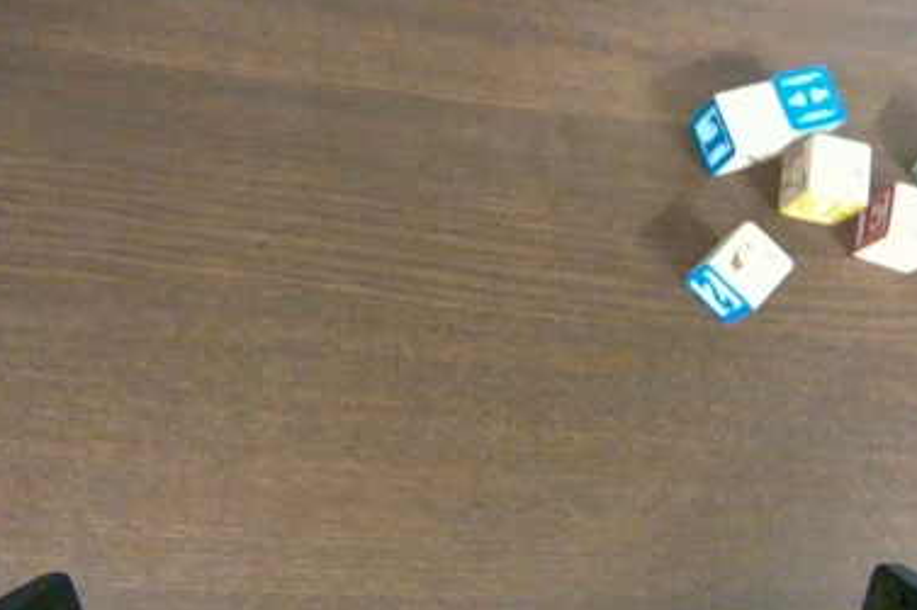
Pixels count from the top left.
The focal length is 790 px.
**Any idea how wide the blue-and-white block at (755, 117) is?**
Around 34 millimeters, I'd say.

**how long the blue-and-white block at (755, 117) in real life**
It's about 71 millimeters long.

